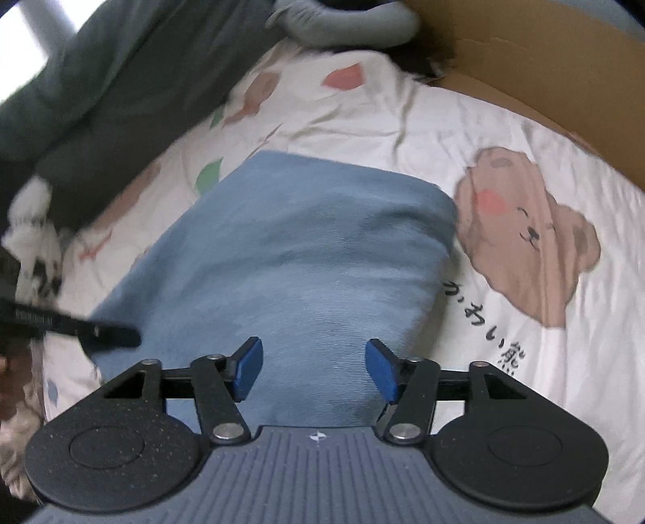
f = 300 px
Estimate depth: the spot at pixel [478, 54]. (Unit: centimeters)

40.8 centimeters

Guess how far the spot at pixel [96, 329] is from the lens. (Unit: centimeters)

18.4 centimeters

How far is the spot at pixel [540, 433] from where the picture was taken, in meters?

0.045 meters

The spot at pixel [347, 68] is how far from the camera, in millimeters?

427 millimeters

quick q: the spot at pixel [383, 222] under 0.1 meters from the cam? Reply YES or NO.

NO

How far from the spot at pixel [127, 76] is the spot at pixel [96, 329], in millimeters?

558 millimeters

